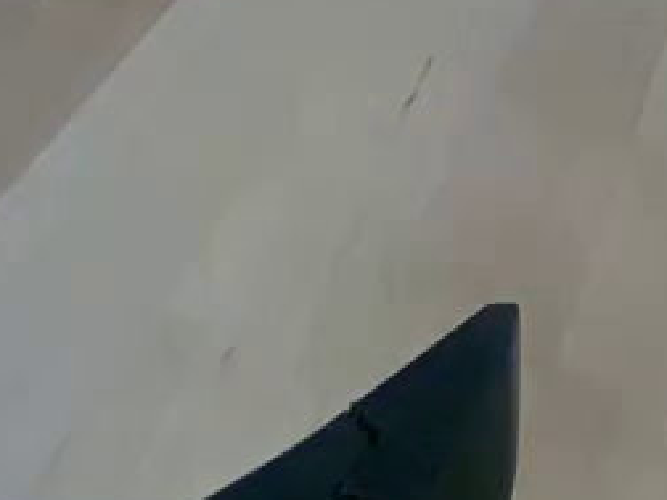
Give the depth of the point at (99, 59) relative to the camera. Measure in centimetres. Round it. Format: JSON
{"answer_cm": 25}

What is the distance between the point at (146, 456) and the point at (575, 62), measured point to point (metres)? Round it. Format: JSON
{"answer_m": 0.17}

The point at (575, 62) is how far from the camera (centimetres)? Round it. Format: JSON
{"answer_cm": 27}

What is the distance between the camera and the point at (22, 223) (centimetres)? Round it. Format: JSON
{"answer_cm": 23}

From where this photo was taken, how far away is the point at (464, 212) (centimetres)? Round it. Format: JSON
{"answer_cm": 24}

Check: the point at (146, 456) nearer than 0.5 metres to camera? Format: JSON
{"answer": true}

